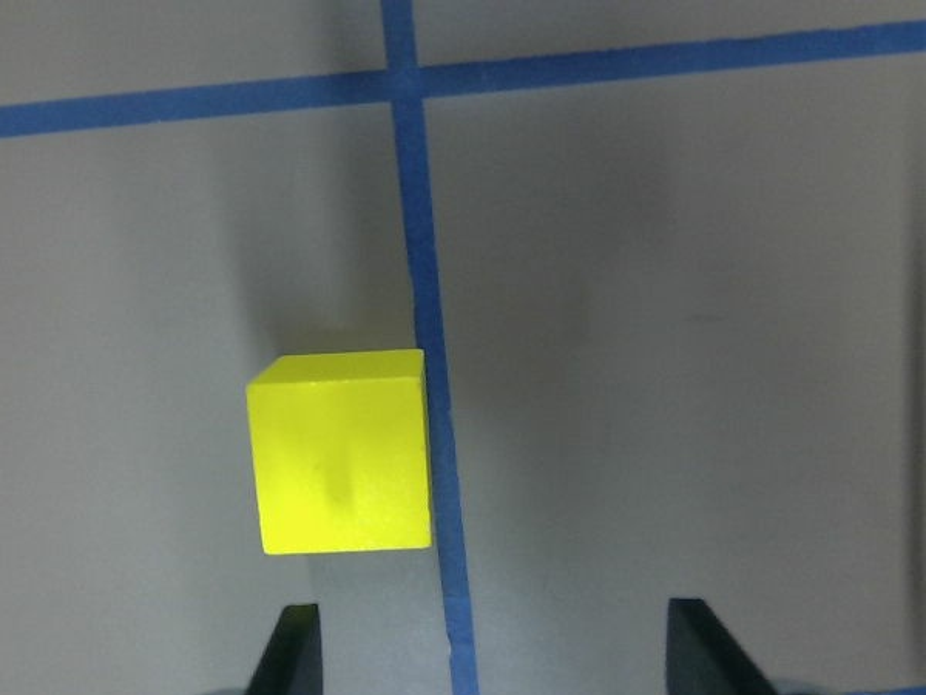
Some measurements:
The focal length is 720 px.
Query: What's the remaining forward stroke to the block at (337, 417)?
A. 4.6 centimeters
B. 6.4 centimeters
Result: A.
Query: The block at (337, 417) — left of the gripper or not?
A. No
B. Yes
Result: B.
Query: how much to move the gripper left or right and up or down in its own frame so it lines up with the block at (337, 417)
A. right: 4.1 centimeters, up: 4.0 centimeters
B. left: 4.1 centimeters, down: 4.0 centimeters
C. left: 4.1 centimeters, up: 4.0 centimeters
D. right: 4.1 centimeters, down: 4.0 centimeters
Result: C.
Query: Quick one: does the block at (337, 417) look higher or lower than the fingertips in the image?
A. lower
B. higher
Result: B.
